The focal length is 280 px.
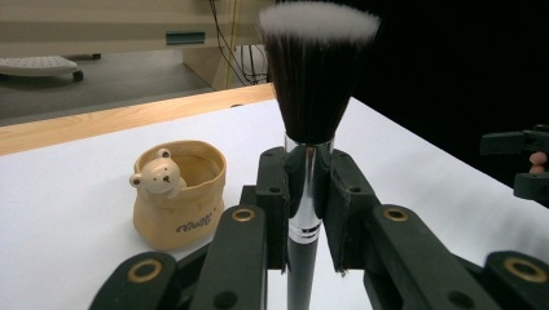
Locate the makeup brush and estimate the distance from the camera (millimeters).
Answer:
(304, 194), 88 millimeters

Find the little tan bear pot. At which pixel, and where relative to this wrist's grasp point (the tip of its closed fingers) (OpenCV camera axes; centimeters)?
[180,194], offset (-8.5, 2.4, 11.1)

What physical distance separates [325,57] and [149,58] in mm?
2312

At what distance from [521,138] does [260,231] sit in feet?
1.252

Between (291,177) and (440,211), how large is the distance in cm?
37.6

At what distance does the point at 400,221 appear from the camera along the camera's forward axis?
2.60 inches

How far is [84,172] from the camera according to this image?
31.9 centimetres

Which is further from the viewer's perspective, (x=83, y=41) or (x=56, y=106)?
(x=56, y=106)

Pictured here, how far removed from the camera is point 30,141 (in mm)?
367

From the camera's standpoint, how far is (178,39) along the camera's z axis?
1.441 meters

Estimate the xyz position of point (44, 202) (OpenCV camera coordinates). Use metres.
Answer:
(-0.231, 0.047, 0.279)

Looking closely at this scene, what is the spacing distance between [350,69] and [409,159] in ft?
1.497

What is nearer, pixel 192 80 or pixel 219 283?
pixel 219 283

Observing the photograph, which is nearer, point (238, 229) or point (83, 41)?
point (238, 229)

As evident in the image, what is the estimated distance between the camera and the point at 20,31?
1.053 metres

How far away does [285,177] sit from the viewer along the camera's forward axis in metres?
0.084

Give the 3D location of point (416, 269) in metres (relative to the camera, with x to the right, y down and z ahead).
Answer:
(0.026, 0.021, 0.052)

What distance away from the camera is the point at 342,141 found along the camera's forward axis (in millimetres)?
477

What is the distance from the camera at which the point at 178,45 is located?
1463 millimetres
